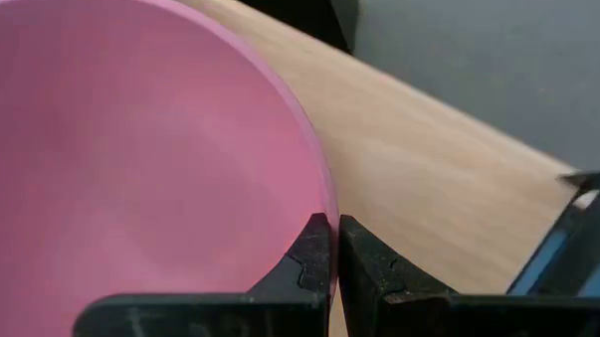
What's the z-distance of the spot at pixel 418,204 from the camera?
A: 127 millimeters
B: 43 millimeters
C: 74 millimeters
A: 127 millimeters
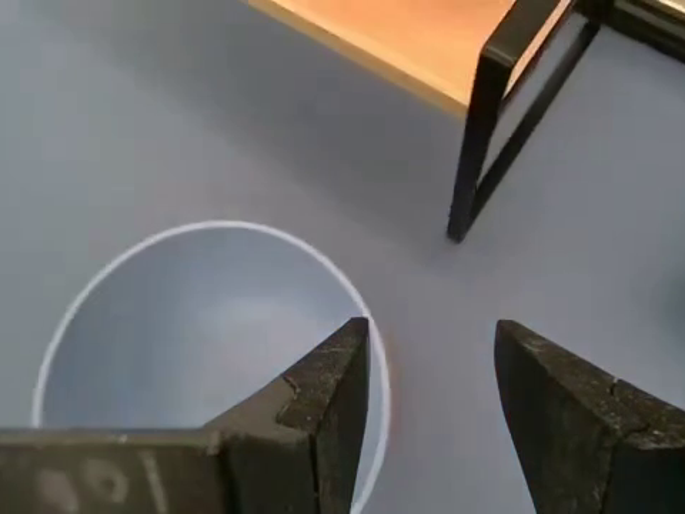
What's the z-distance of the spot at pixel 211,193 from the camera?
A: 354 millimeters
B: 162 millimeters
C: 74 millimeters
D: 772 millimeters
A: 354 millimeters
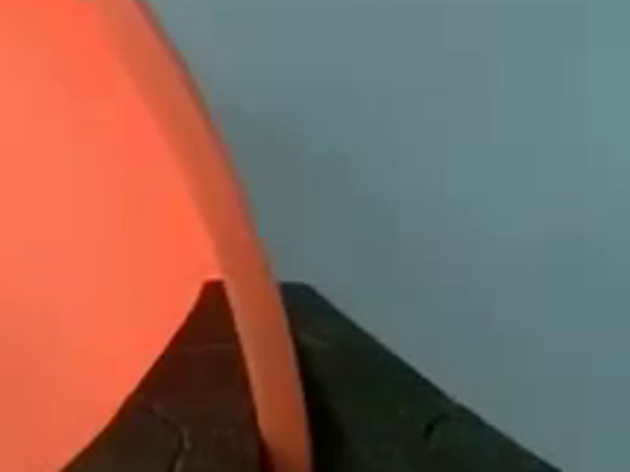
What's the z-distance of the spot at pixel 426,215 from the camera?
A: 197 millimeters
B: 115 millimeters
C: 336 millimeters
A: 197 millimeters
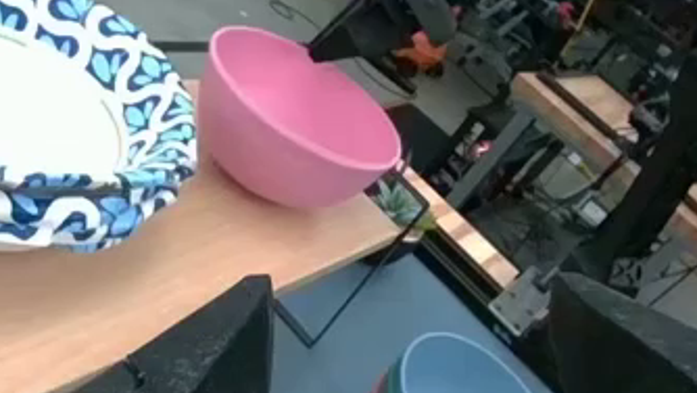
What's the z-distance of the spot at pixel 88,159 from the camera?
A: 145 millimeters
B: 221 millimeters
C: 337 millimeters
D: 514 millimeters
C: 337 millimeters
